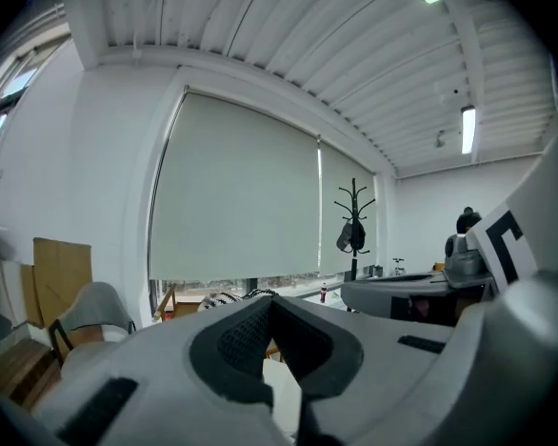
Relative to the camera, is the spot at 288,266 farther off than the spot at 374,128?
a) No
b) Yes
a
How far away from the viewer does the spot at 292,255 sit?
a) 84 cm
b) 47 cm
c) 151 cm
c
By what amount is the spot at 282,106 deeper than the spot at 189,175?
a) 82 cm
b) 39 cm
b
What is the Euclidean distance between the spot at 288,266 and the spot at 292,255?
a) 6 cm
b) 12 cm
b
